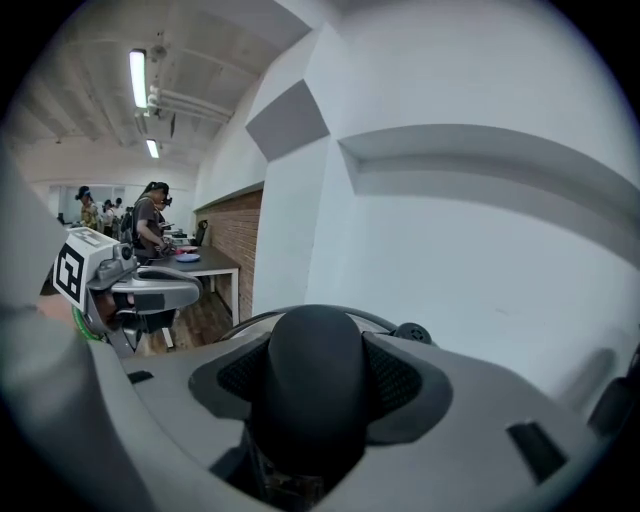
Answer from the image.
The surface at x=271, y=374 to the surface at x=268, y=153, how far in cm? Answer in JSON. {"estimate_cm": 80.8}
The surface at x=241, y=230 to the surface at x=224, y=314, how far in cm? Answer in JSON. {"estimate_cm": 110.7}
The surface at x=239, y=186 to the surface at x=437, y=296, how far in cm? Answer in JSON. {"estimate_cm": 138.4}
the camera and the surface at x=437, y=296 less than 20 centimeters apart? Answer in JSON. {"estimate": false}
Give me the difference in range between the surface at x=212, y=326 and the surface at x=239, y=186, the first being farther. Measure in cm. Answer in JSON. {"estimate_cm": 34.0}
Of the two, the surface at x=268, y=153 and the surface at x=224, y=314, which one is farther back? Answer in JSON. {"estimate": "surface at x=224, y=314"}
